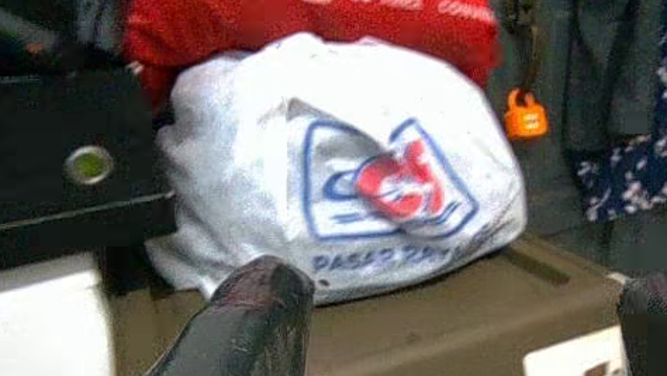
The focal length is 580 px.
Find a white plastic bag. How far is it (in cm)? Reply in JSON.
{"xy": [358, 162], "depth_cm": 44.5}
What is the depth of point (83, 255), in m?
0.405
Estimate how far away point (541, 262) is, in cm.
49.8
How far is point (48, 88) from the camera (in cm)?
34.5
